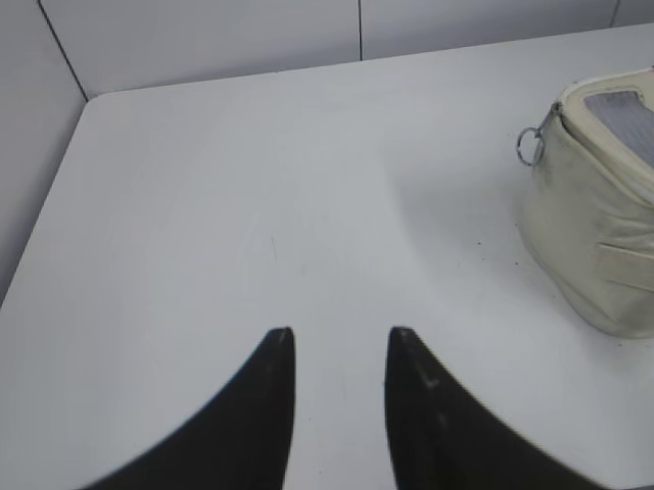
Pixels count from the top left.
Q: You're trying to reach the bag at pixel x=587, y=227. Move left or right? Tell me briefly.
A: Right for the bag at pixel x=587, y=227.
Q: How far ahead of the fingertips, in the direction they point, is the bag at pixel x=587, y=227? Tell me briefly.
A: Roughly 22.4 centimeters.
